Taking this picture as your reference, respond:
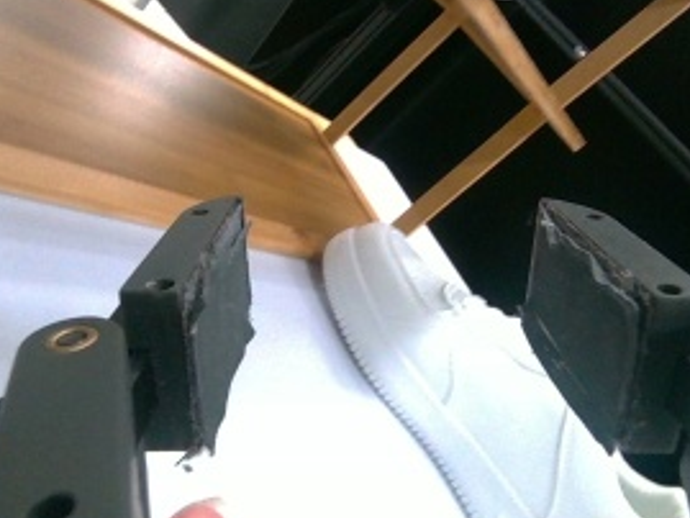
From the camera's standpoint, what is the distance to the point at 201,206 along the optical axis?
0.104 m

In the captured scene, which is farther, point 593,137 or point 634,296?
point 593,137

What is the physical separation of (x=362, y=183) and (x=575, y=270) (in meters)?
0.529

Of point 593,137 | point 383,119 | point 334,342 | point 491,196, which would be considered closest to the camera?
point 334,342

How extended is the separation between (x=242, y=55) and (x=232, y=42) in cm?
7.0

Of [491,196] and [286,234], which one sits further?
[491,196]

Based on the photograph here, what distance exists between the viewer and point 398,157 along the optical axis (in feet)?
5.528

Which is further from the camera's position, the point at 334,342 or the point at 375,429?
the point at 334,342

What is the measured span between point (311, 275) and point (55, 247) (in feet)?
0.597

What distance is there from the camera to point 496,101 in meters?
1.540

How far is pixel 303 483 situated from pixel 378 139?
5.103 feet

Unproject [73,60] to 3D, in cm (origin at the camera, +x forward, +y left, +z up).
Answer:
(31.9, 15.6, 11.4)

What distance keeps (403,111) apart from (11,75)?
1.506 metres

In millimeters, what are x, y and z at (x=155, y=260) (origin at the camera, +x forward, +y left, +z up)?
(86, 29, 0)

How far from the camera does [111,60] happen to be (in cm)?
35.4

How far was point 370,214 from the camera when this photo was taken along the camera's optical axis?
0.537 m

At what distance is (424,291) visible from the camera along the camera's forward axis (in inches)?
14.07

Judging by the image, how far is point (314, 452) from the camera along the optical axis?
268 millimetres

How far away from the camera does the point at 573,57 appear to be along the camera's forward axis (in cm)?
131.8

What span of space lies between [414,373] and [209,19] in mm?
1971

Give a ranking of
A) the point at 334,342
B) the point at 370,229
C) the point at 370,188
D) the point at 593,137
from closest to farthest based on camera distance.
the point at 334,342, the point at 370,229, the point at 370,188, the point at 593,137

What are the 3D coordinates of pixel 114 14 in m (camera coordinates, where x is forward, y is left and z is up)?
(0.400, 0.166, 0.177)

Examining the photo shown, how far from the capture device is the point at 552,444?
12.57 inches
